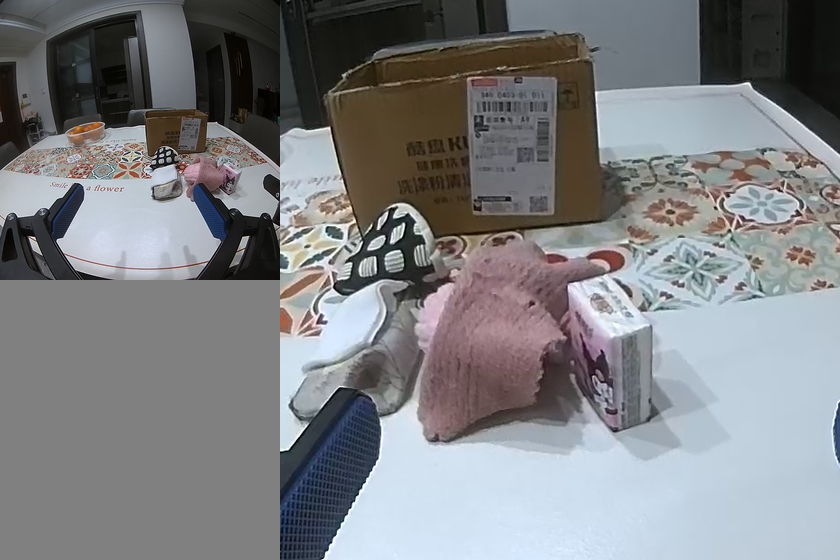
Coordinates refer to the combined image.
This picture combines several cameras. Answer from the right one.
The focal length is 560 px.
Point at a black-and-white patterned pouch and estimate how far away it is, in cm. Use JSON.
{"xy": [391, 254], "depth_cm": 39.7}
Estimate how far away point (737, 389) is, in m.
0.317
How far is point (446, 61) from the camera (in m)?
0.554
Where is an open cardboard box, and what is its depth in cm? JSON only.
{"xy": [466, 146], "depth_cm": 45.6}
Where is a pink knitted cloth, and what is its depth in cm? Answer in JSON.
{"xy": [498, 334], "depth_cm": 28.5}
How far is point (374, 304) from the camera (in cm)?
33.5
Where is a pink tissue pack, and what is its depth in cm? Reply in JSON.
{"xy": [613, 354], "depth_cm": 26.6}
